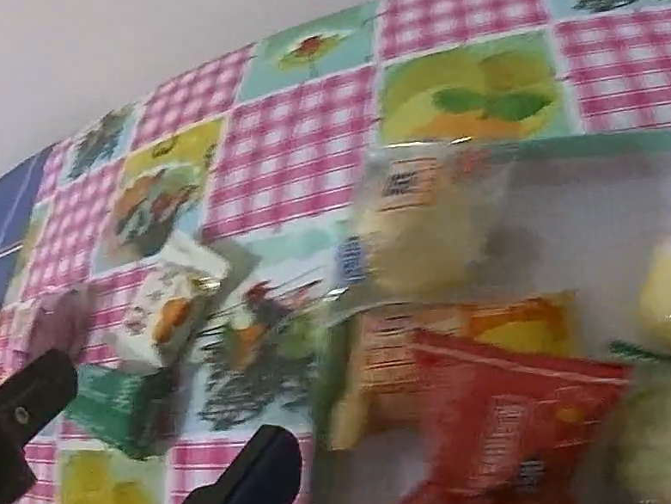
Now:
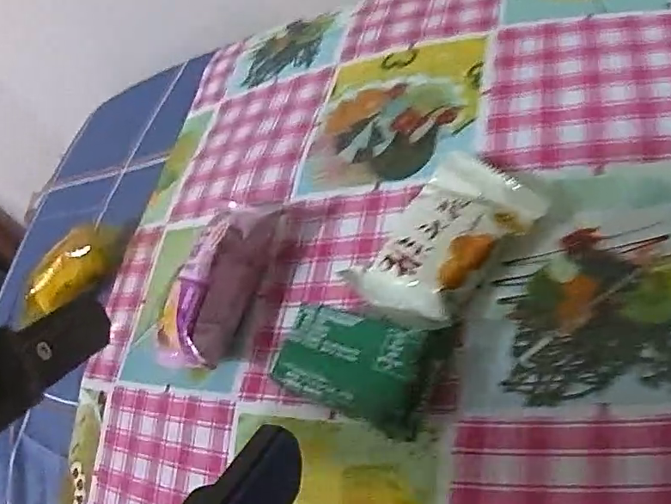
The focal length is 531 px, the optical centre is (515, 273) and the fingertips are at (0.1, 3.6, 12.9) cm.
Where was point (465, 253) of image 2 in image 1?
[169, 314]
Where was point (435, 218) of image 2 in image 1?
[157, 287]
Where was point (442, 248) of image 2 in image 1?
[158, 311]
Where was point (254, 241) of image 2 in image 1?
[58, 316]
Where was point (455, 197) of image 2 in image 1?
[173, 268]
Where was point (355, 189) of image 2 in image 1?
[126, 266]
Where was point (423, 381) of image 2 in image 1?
[144, 415]
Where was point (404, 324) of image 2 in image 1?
[132, 372]
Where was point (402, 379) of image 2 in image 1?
[127, 414]
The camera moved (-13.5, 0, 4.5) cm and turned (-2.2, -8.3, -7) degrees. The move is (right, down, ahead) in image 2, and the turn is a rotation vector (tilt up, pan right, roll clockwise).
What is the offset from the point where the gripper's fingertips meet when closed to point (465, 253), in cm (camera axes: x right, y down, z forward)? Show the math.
In image 1: (169, 314)
Lens distortion: too large to triangulate
Estimated depth: about 23.3 cm
Right of the camera = (x - centre x) * depth / focal length = (465 - 515) * 23.3 / 531 = -2.2 cm
Down from the camera = (y - centre y) * depth / focal length = (253 - 273) * 23.3 / 531 = -0.9 cm
From the fingertips = (right, down, depth) - fingertips = (-2.2, -0.9, 23.3) - (0.1, 3.6, 12.9) = (-2.3, -4.5, 10.4) cm
Is that point where the fingertips would close? no
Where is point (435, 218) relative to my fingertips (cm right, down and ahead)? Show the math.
In image 1: (157, 287)
Lens distortion: too large to triangulate
Estimated depth: about 24.8 cm
Right of the camera = (x - centre x) * depth / focal length = (435 - 515) * 24.8 / 531 = -3.7 cm
Down from the camera = (y - centre y) * depth / focal length = (218 - 273) * 24.8 / 531 = -2.6 cm
From the fingertips = (right, down, depth) - fingertips = (-3.7, -2.6, 24.8) - (0.1, 3.6, 12.9) = (-3.8, -6.2, 11.9) cm
Is that point where the fingertips would close? no
